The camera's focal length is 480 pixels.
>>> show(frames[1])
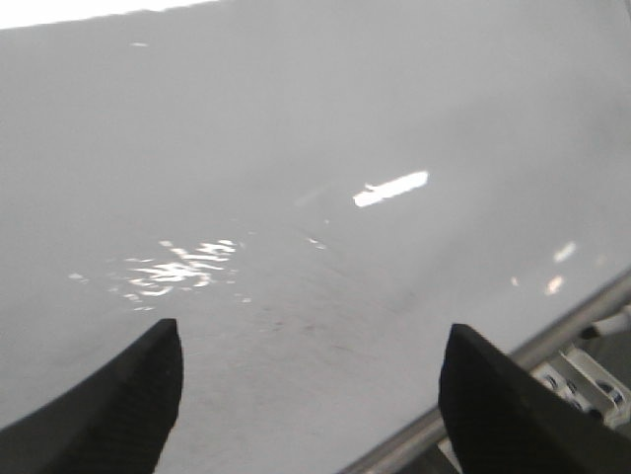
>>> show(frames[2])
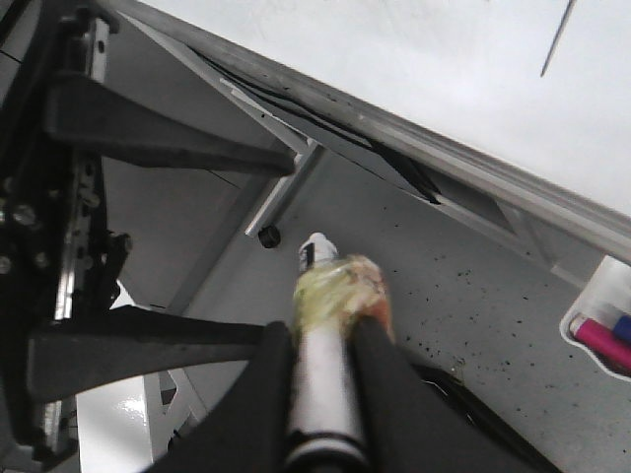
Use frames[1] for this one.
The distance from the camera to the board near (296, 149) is 10.7 inches.
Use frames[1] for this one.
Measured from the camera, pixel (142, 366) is 3.5 inches away.
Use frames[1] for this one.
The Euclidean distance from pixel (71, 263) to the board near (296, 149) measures 5.0 inches.
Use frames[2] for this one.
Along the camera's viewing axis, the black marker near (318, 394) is 3.4 inches out.
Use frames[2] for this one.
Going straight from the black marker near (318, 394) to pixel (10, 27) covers 38.1 inches.
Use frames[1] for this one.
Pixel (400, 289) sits 11.7 inches from the camera.
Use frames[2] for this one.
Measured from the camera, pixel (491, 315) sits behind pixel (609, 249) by 32.5 inches.
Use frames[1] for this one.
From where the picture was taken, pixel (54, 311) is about 8.3 inches away.
